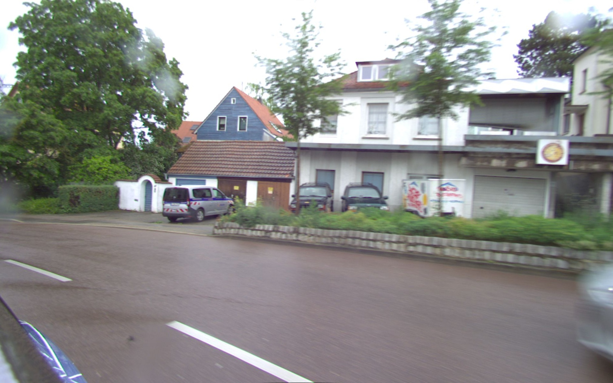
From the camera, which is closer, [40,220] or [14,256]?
[14,256]

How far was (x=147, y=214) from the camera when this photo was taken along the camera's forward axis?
62.9ft

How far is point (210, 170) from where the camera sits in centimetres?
2021

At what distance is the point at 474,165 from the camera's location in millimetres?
14721

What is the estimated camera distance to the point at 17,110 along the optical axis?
17.5 m

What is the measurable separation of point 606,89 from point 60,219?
20514 millimetres

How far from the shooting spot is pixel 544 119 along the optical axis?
1548 cm

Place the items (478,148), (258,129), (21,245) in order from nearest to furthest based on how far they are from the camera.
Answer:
(21,245) < (478,148) < (258,129)

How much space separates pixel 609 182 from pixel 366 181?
10.0 m

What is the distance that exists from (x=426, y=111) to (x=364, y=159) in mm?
9474

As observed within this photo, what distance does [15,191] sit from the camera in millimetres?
20473

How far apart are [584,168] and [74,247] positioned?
1837 cm

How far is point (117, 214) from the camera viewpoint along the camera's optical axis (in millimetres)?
18532

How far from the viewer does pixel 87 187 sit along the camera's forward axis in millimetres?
18872

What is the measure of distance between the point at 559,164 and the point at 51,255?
58.4 ft

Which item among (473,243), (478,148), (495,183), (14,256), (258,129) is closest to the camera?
(473,243)

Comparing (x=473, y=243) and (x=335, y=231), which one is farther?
(x=335, y=231)

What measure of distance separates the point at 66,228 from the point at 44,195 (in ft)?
43.4

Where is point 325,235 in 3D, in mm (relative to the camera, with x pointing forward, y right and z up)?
(7790, 578, -1072)

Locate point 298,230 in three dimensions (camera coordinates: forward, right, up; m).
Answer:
(8.25, -0.08, -1.02)

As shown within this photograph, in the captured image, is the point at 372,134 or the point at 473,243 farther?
the point at 372,134

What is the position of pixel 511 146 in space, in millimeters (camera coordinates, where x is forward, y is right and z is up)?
(14139, 9333, 1915)

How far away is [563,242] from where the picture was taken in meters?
5.43
